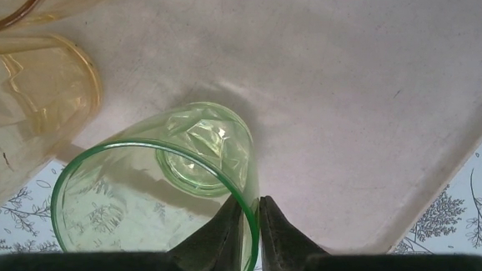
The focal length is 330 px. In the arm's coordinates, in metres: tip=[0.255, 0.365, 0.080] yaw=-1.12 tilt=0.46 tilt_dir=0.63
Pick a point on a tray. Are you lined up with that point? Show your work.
Tray: at (370, 77)
Spot straight below the gripper: (262, 149)
Gap right in the image: about 0.061 m
Gap up in the image: about 0.045 m
Image right, in the arm's axes = (cos(yaw), sin(yaw)) = (cos(-1.12), sin(-1.12)) = (0.436, -0.900)
Image up, in the arm's axes = (-sin(yaw), cos(yaw)) = (0.900, 0.436)
Move = gap right * image right + gap up * image up = 0.061 * (0.436, -0.900) + 0.045 * (0.900, 0.436) = (0.067, -0.035) m
Goal = tip + move = (0.255, 0.365) + (0.067, -0.035) = (0.322, 0.330) m
Length of the move = sqrt(0.067^2 + (-0.035)^2) = 0.076 m
Lined up (within 0.02 m)? 0.076 >= 0.02, so no
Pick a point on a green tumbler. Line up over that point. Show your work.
Green tumbler: at (174, 182)
Spot straight below the gripper: (262, 149)
Gap right in the image: about -0.056 m
Gap up in the image: about -0.021 m
Image right, in the arm's axes = (cos(yaw), sin(yaw)) = (cos(-1.12), sin(-1.12)) = (0.436, -0.900)
Image up, in the arm's axes = (-sin(yaw), cos(yaw)) = (0.900, 0.436)
Move = gap right * image right + gap up * image up = -0.056 * (0.436, -0.900) + (-0.021) * (0.900, 0.436) = (-0.043, 0.041) m
Goal = tip + move = (0.255, 0.365) + (-0.043, 0.041) = (0.212, 0.406) m
Length of the move = sqrt((-0.043)^2 + 0.041^2) = 0.059 m
Lined up to begin with (within 0.02 m)? 0.059 >= 0.02, so no
